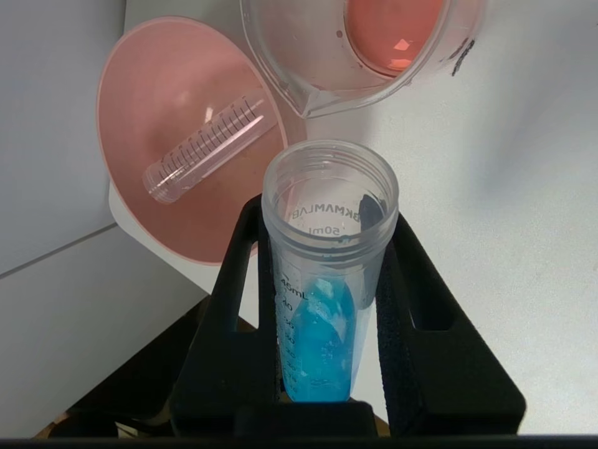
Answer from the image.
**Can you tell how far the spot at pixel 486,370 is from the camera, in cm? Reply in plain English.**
The spot at pixel 486,370 is at a depth of 7.0 centimetres.

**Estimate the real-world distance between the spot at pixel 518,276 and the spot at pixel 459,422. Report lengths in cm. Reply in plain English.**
Going straight from the spot at pixel 518,276 to the spot at pixel 459,422 covers 22.1 centimetres.

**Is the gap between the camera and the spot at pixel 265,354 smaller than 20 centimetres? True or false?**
True.

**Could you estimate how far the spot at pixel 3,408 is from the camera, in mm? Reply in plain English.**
Relative to the camera, the spot at pixel 3,408 sits at a depth of 452 millimetres.

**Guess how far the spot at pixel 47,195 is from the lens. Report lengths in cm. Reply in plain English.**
The distance from the camera to the spot at pixel 47,195 is 34.3 centimetres.

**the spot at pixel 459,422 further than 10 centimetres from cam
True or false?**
False.

